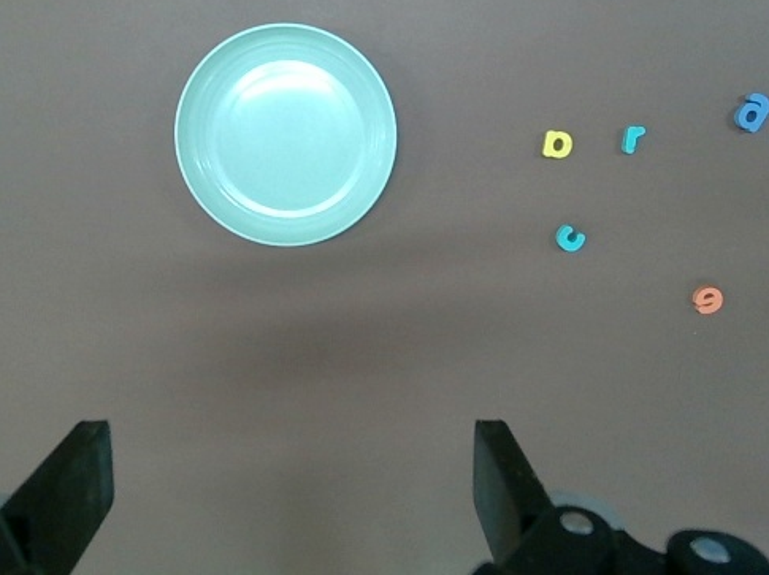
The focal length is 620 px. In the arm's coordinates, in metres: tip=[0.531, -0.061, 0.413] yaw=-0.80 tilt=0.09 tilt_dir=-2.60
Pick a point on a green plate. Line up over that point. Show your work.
Green plate: at (287, 135)
Spot straight below the gripper: (331, 189)
Offset right in the image ≈ -0.040 m
Offset up in the image ≈ 0.050 m
Image right, in the arm's axes = (cos(yaw), sin(yaw)) = (cos(-0.80), sin(-0.80)) = (0.697, -0.717)
Image up, in the arm's axes = (-sin(yaw), cos(yaw)) = (0.717, 0.697)
Move = offset right × image right + offset up × image up = -0.040 × (0.697, -0.717) + 0.050 × (0.717, 0.697) = (0.008, 0.064) m
Target = tip + move = (0.531, -0.061) + (0.008, 0.064) = (0.539, 0.003) m
Distance to move = √(0.008² + 0.064²) = 0.064 m
Already lined up (within 0.02 m)? 0.064 ≥ 0.02, so no
